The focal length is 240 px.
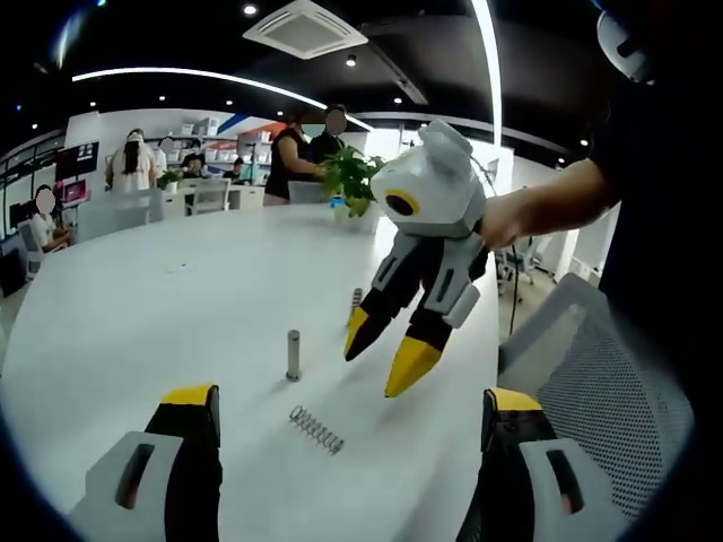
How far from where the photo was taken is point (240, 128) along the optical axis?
402.7cm

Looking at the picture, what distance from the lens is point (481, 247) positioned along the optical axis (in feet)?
0.520

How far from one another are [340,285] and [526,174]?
5.336 metres

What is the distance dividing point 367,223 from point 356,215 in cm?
5.5

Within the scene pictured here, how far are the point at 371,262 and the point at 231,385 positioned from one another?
455 millimetres

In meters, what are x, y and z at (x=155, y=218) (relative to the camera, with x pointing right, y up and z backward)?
(-0.899, 0.281, -0.763)

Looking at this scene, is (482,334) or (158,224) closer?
(482,334)

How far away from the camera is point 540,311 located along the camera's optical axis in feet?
0.908

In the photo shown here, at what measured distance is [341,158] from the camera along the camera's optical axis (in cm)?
82.3

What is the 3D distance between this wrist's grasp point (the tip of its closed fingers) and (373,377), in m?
0.139

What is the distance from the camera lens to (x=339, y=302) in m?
0.389

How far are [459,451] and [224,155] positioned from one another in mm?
5529

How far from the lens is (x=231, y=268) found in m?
0.446

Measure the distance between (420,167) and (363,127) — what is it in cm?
642.4

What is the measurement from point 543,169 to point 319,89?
499.4cm

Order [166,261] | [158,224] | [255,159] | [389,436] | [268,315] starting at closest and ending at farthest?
[389,436]
[268,315]
[166,261]
[158,224]
[255,159]

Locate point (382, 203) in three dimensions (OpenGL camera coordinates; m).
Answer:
(0.021, 0.062, -0.183)

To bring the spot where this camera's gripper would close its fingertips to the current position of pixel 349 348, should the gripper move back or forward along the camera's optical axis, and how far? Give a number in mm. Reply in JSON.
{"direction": "forward", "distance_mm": 89}

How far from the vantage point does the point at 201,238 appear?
59.7 cm

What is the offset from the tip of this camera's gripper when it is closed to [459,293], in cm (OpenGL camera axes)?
(6.7, 5.0, -3.7)

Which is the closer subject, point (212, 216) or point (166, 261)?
point (166, 261)

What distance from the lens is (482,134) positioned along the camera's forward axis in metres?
3.828

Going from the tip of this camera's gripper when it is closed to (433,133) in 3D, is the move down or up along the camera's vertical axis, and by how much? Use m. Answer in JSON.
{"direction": "up", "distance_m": 0.161}

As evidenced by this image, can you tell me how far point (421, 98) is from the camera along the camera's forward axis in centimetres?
352.3

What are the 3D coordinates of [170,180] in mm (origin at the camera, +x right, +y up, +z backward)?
(-2423, 1318, -2205)

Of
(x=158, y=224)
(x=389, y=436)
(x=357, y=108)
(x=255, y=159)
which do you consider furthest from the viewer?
(x=357, y=108)

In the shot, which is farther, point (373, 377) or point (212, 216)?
point (212, 216)
